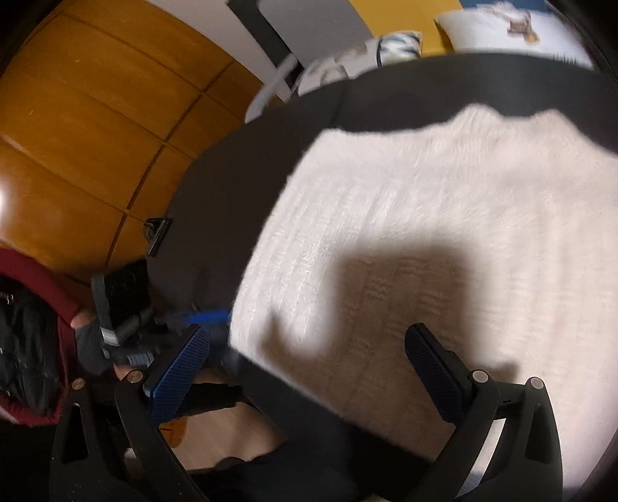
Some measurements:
Query: From where this photo was taken, how far away is pixel (x=132, y=288) (inches)? Leave out the unit.
Result: 8.2
Query: From where this photo was taken, how far away is pixel (x=402, y=293) (inches)? Leave out the unit.
Result: 5.6
Query: From where this photo was taken, how far away is pixel (x=446, y=319) (inches)? Leave out the unit.
Result: 4.6
Query: From where this photo was taken, how far away is pixel (x=412, y=299) (inches)? Leave out the unit.
Result: 5.3
